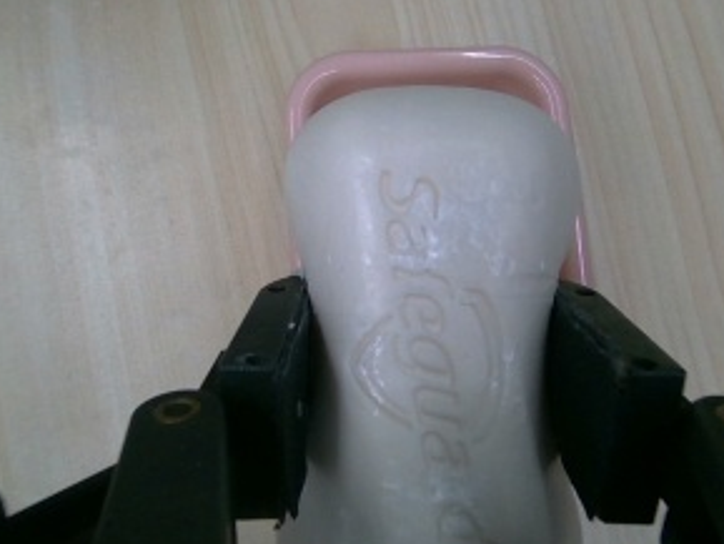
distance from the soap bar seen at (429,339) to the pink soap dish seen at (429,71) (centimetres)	11.1
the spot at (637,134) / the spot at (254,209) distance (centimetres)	14.0
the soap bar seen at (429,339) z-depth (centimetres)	7.3
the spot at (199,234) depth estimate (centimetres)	18.5
